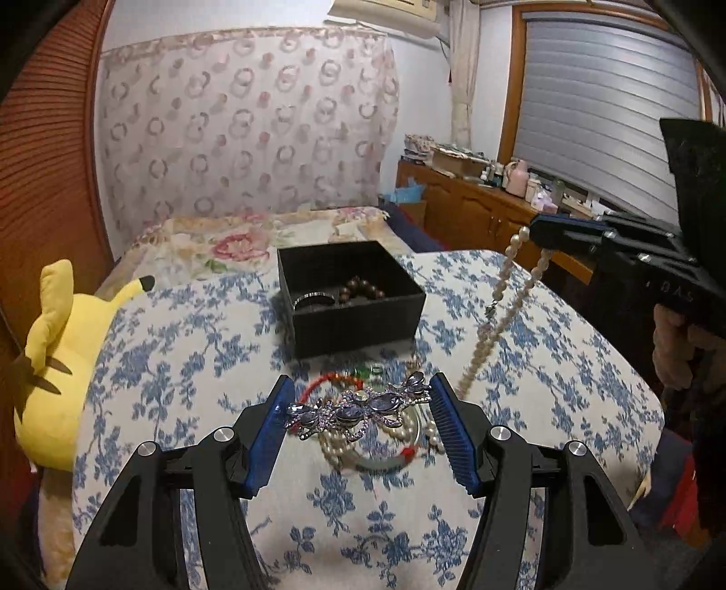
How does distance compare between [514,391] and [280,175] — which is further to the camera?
[280,175]

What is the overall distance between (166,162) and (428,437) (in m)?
2.203

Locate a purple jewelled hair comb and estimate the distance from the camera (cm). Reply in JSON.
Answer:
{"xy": [358, 408], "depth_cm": 10.6}

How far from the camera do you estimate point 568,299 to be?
1.267 metres

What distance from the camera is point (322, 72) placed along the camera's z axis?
1489 mm

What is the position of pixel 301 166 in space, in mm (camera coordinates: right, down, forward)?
(-465, -1084, 1898)

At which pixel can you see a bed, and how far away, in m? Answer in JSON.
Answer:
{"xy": [253, 230], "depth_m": 1.197}

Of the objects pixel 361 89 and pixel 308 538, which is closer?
pixel 308 538

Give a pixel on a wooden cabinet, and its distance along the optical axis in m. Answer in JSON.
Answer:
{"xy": [476, 204], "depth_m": 1.546}

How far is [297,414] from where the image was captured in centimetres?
10.3

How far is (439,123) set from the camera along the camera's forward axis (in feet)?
6.625

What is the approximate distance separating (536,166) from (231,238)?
1.961m

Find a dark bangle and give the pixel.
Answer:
[315, 298]

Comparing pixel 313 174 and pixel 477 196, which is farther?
pixel 313 174

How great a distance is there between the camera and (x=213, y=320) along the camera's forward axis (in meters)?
0.288

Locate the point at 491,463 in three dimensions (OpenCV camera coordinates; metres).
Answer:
(0.037, 0.045, 0.066)

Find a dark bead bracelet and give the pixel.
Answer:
[363, 288]

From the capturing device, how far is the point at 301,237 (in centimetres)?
118.0

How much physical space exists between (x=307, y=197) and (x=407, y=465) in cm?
218.4

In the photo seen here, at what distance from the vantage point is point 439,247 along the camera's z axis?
4.036ft

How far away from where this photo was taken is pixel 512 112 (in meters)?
1.448

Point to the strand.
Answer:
(515,306)

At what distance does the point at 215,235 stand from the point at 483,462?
135.5cm
